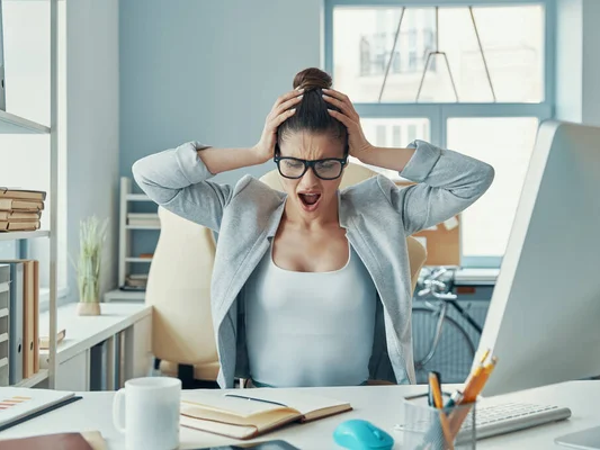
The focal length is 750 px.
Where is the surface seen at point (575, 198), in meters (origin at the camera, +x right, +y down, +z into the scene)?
(0.29, -0.03, 0.78)

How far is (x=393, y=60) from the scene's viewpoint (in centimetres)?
487

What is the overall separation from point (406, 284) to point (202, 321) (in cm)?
147

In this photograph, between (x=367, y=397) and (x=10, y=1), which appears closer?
(x=367, y=397)

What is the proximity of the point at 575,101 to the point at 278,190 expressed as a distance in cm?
308

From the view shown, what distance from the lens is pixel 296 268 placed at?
5.68 ft

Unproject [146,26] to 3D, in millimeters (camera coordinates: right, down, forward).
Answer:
(-922, -1196, 4498)

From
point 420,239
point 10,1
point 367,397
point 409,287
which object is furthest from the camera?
point 420,239

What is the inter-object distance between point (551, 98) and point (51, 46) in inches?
143

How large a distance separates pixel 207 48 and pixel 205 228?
1885 millimetres

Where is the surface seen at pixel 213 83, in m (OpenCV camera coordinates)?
(-0.52, -0.85, 4.51)

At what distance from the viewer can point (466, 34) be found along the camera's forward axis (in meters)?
4.85

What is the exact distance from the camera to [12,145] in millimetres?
3333

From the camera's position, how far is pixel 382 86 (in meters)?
4.87

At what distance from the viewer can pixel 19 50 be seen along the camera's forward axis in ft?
11.3

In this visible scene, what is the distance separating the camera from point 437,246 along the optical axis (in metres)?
4.35

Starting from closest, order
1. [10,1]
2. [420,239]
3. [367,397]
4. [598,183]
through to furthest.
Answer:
[598,183] → [367,397] → [10,1] → [420,239]

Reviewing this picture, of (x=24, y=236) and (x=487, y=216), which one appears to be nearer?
(x=24, y=236)

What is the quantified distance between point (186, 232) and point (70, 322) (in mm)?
567

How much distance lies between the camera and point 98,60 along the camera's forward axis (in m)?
4.07

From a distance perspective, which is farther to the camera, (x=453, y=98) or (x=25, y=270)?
(x=453, y=98)

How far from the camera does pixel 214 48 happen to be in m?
4.51

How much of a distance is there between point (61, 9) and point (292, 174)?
7.59ft
